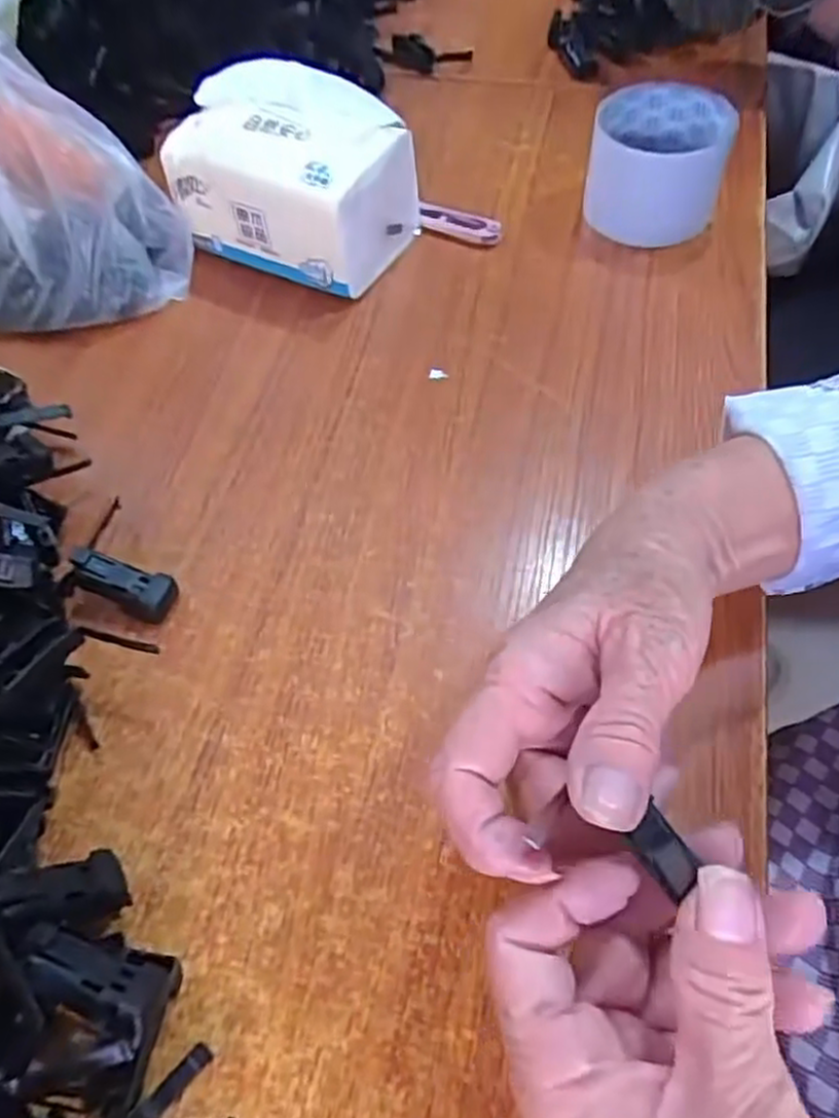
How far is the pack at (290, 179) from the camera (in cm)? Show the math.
Edge pixels: (163, 142), (418, 228)
Real size ≈ 17.1 cm
Apparent size = sqrt((418 - 163)^2 + (228 - 142)^2) = 269 px
Focal length ≈ 740 px
Distance from the camera = focal length * real size / apparent size = 740 * 17.1 / 269 = 47.0 cm
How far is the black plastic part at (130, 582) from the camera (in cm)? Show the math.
Edge pixels: (69, 560), (178, 597)
Real size ≈ 5.4 cm
Apparent size = sqrt((178 - 69)^2 + (597 - 560)^2) = 115 px
Distance from the camera = focal length * real size / apparent size = 740 * 5.4 / 115 = 34.7 cm
